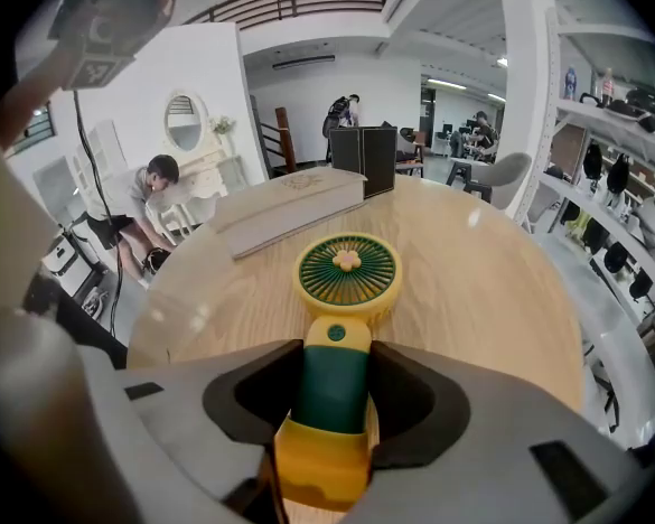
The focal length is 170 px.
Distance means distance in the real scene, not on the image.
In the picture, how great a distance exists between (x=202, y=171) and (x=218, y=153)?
39.2 cm

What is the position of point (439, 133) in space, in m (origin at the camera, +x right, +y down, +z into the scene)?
(3.380, -3.948, 3.881)

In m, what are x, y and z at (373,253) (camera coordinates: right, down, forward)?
(0.032, -0.006, 0.116)

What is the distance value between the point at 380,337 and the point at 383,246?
0.216 ft

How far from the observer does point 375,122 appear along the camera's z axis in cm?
321.2

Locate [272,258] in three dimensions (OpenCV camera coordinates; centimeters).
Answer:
(-6.5, -0.5, 19.7)

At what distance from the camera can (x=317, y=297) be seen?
0.10 m

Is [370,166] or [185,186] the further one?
[185,186]

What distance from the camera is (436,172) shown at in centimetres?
308.0

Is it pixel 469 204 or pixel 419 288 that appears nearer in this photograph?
pixel 419 288

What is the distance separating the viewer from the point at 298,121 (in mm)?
3275

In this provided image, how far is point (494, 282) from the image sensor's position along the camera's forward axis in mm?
126

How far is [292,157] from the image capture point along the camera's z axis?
2.86 m

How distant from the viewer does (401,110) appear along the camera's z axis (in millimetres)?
2952

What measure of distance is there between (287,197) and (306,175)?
10.7 centimetres

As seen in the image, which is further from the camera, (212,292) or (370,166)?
(370,166)

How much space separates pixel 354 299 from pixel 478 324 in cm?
10.7

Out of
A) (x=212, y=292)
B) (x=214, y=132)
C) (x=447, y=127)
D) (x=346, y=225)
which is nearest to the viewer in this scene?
(x=212, y=292)

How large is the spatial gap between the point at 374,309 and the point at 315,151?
4.61 m

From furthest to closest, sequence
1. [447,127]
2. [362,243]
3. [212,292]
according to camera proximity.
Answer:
[447,127]
[212,292]
[362,243]

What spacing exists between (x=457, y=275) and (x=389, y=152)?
0.762 feet

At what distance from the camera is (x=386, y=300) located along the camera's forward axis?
0.329ft

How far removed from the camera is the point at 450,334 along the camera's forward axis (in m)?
0.10
